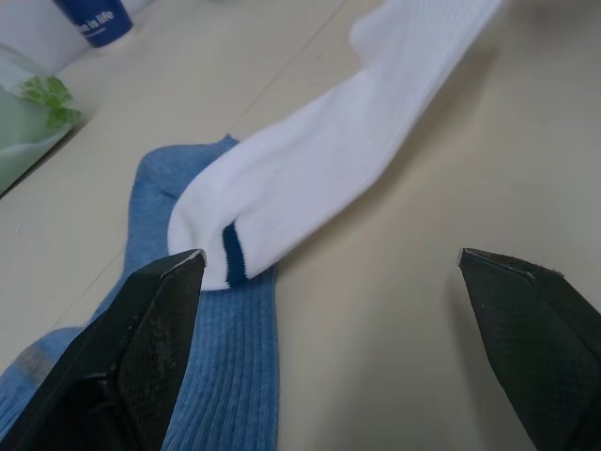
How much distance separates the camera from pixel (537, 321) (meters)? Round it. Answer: Approx. 0.07 meters
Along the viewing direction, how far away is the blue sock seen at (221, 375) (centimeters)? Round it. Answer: Approx. 12 centimeters
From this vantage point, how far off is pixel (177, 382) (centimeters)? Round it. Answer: Approx. 8 centimeters
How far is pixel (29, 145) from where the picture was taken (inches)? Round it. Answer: Approx. 12 inches
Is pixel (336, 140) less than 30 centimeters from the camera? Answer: Yes
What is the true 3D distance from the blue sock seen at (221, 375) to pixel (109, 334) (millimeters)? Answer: Approx. 64 millimeters
